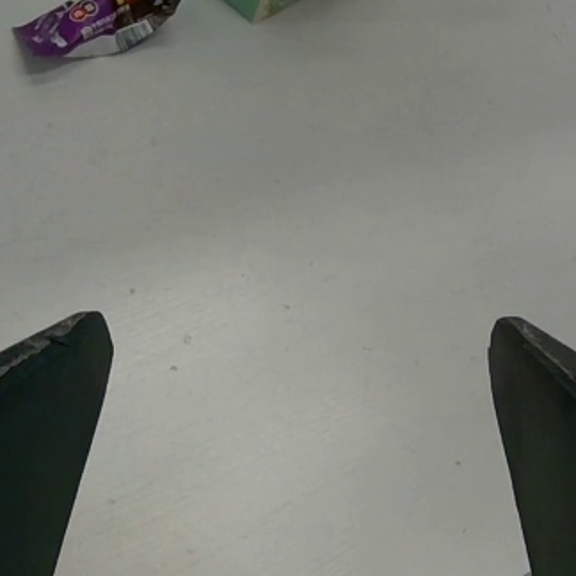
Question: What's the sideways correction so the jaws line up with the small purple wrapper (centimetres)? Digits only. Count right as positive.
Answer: -15.0

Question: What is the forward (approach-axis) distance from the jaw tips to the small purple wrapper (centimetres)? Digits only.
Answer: 36.1

